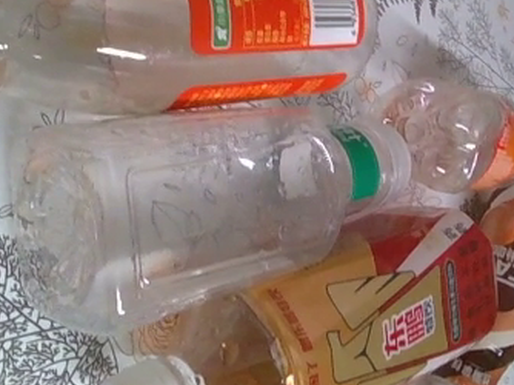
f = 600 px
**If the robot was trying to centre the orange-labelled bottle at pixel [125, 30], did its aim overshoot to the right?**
Yes.

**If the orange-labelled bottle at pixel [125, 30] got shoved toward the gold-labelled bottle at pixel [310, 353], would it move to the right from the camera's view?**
Yes.

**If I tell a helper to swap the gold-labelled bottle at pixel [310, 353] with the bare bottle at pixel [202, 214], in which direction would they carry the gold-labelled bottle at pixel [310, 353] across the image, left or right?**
Left.

